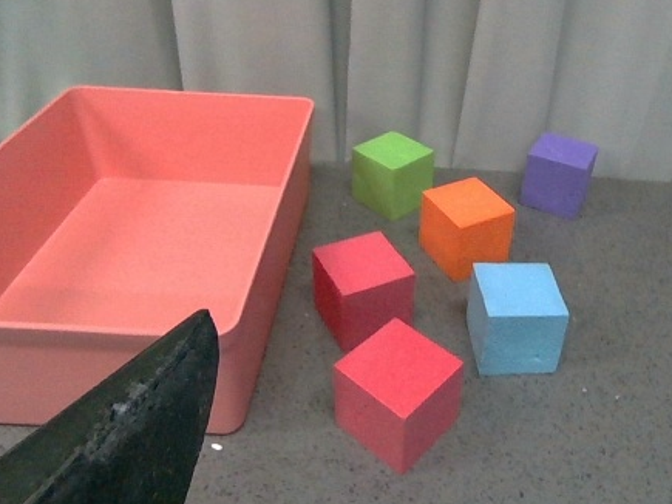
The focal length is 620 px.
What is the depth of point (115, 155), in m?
0.65
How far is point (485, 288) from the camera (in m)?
0.45
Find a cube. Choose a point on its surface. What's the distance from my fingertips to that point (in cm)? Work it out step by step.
Where the fingertips would meet: at (475, 332), depth: about 10.2 cm
Cube: at (399, 382), depth: about 37.6 cm
Ahead = object depth - fingertip depth = 37.6 - 10.2 = 27.4 cm
Right of the fingertips: about -1.9 cm
Down from the fingertips: about 8.0 cm
Total distance = sqrt(ahead^2 + right^2 + down^2) = sqrt(27.4^2 + (-1.9)^2 + 8.0^2) = 28.6 cm
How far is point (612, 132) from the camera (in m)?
0.70
